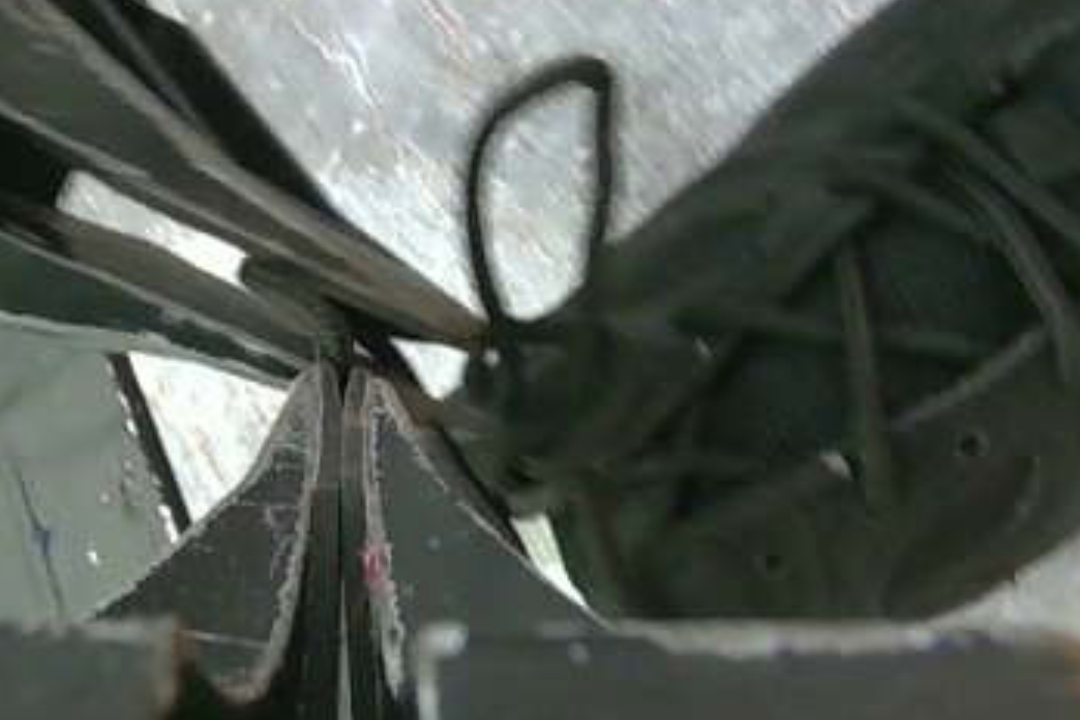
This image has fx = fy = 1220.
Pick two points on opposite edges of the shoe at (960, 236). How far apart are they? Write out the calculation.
Actual size ~ 9.0 cm
Edges: (875, 18), (1077, 533)
Size in pixels = sqrt((1077 - 875)**2 + (533 - 18)**2) = 553 px
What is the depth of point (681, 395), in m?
0.177
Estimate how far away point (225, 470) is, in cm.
37.8
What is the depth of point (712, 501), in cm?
16.9
